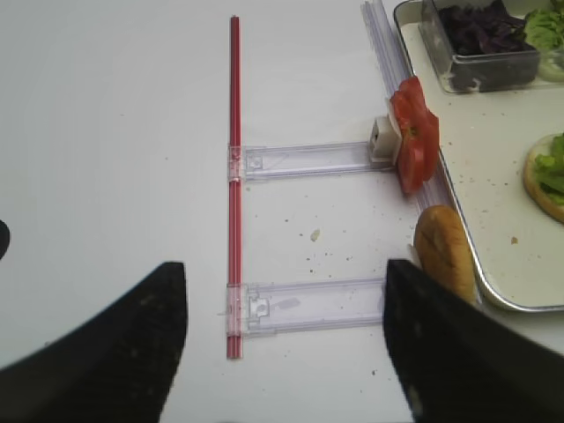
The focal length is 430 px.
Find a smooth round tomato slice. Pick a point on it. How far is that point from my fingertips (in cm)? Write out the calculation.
Where the fingertips would meet: at (286, 290), depth ≈ 12.1 cm
Smooth round tomato slice: at (411, 154), depth ≈ 34.9 cm
Forward = object depth − fingertip depth = 34.9 − 12.1 = 22.8 cm
Right of the fingertips ≈ 10.3 cm
Down from the fingertips ≈ -5.8 cm
Distance = √(forward² + right² + down²) = √(22.8² + 10.3² + (-5.8)²) = 25.7 cm
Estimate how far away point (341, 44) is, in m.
0.500
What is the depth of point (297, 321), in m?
0.327
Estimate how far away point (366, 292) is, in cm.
33.8
